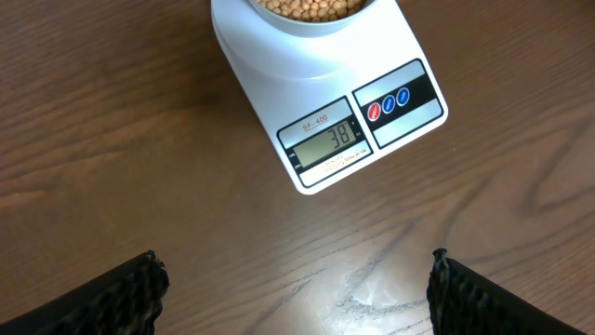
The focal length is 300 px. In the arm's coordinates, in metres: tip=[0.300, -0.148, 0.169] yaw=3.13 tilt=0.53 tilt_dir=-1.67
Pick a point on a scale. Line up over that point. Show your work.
Scale: at (278, 75)
Going straight down, the gripper lands at: (288, 219)
Gap right in the picture ≈ -0.009 m
Gap up in the picture ≈ 0.115 m
Picture right, in the arm's axes = (cos(yaw), sin(yaw)) = (cos(3.13), sin(3.13)) = (-1.000, 0.012)
Picture up, in the arm's axes = (-sin(yaw), cos(yaw)) = (-0.012, -1.000)
Move = gap right × picture right + gap up × picture up = -0.009 × (-1.000, 0.012) + 0.115 × (-0.012, -1.000) = (0.008, -0.115) m
Target = tip + move = (0.300, -0.148) + (0.008, -0.115) = (0.308, -0.263) m
Distance to move = √(0.008² + (-0.115)²) = 0.115 m
Lined up before the move (within 0.02 m)? 0.115 ≥ 0.02, so no
